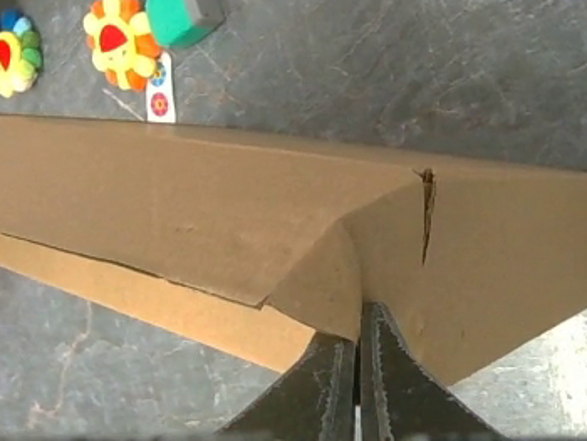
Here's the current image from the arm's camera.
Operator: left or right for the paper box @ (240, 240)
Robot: left
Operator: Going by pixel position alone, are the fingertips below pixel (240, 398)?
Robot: no
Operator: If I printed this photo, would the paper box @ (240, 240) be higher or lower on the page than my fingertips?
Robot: higher
